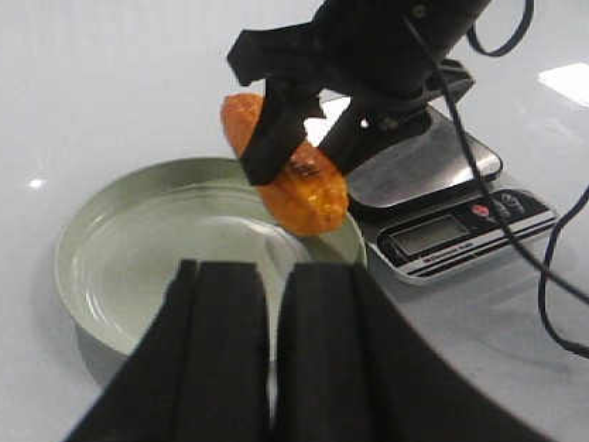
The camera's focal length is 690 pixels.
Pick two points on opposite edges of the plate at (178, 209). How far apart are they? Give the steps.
True size ≈ 19.4 cm
Edge pixels: (57, 254), (363, 259)
Size in pixels = sqrt((363 - 57)^2 + (259 - 254)^2) = 306 px
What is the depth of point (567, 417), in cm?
39.0
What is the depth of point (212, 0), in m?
0.864
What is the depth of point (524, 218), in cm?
49.7
